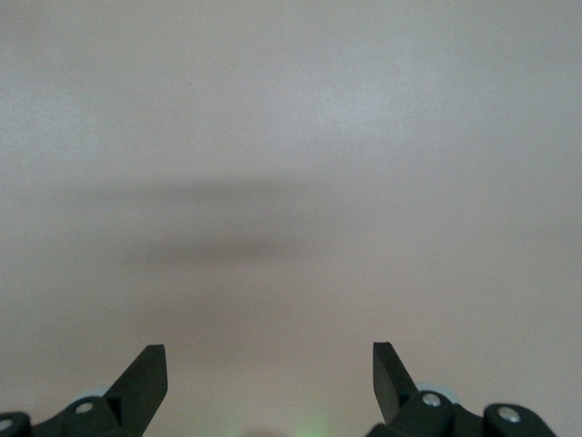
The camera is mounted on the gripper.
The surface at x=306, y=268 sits 613 mm from the camera.
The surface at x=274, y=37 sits 527 mm from the camera.
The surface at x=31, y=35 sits 530 mm from the camera.
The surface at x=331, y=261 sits 610 mm from the camera.
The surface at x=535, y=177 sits 570 mm from the camera.
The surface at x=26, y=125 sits 562 mm from the camera.
